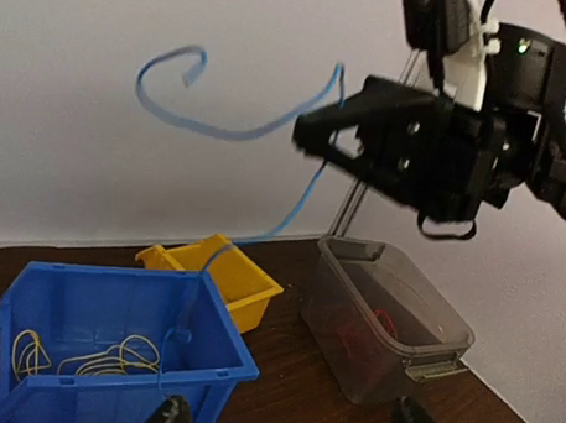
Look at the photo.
The grey container @ (357, 341): which way does the blue plastic bin @ (82, 308) have to move to get there, right or left?
A. left
B. right
B
Determine whether a 10 centimetres forward translation of the gripper moves the fingertips beyond the point level with the grey container @ (357, 341).
A. No
B. Yes
A
